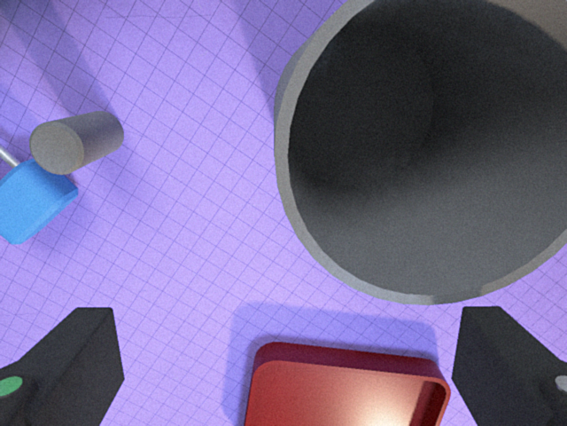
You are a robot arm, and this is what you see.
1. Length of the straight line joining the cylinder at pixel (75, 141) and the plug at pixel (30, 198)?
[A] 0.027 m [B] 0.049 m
B
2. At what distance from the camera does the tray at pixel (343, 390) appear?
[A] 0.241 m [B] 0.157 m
A
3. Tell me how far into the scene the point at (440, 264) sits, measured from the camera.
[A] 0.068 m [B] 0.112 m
B
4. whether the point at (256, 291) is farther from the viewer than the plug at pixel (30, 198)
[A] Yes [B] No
A
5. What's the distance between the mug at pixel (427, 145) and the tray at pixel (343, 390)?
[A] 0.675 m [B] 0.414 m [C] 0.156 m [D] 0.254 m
C
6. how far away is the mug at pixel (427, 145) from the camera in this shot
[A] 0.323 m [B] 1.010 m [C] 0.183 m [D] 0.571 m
C
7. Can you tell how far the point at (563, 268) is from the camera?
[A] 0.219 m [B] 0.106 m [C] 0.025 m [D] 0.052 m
A
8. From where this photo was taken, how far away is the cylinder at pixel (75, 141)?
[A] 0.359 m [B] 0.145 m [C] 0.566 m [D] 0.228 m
B
